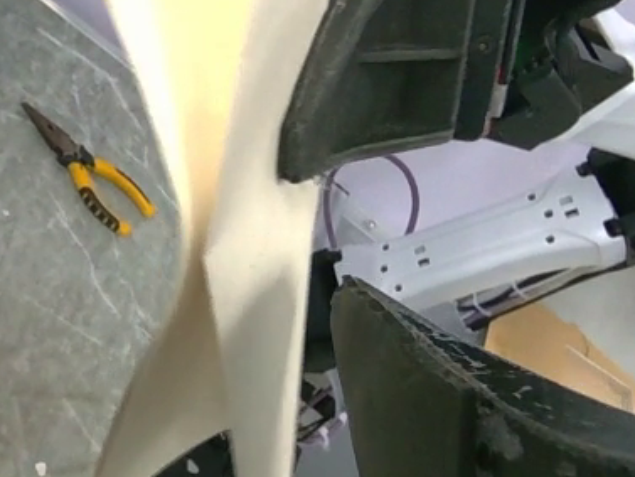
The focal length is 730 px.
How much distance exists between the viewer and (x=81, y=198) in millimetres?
657

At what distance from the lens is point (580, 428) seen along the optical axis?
82 millimetres

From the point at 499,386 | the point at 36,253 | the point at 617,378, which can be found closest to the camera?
the point at 499,386

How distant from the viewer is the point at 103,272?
63.5 cm

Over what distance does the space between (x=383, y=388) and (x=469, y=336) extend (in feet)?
2.77

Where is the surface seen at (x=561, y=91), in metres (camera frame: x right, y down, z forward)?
(0.099, -0.062, 0.328)

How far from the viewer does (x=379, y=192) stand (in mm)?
910

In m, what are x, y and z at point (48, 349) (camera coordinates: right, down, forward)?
(-0.217, 0.091, 0.564)

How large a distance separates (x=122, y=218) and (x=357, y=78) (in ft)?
1.75

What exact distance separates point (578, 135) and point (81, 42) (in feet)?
1.79

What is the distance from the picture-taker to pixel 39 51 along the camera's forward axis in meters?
0.71

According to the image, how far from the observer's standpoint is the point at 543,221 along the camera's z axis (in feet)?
1.81

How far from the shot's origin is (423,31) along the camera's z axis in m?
0.20

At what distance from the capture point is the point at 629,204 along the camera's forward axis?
0.54 meters

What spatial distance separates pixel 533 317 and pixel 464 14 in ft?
2.81

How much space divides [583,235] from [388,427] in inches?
17.88

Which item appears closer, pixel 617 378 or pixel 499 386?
pixel 499 386

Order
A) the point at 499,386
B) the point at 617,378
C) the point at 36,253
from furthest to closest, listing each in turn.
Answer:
the point at 617,378 > the point at 36,253 > the point at 499,386

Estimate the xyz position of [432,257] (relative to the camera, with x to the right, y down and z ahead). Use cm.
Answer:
(8.0, 1.3, 57.0)

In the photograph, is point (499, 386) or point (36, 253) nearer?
point (499, 386)

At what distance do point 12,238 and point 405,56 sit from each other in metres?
0.49

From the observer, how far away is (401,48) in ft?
0.64
